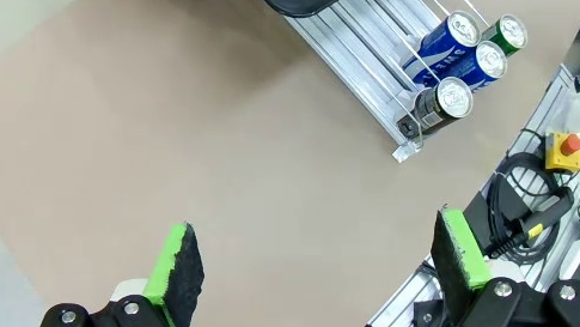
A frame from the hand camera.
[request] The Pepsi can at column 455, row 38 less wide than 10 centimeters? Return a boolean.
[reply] True
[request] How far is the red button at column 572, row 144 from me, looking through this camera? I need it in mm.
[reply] The red button at column 572, row 144 sits about 743 millimeters away.
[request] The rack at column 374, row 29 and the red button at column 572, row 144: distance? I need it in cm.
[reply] Straight line: 49.6 centimeters.
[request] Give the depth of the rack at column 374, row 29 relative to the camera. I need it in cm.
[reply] 64.9 centimeters or so.
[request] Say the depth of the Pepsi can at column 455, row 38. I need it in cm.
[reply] The depth is 51.0 centimeters.
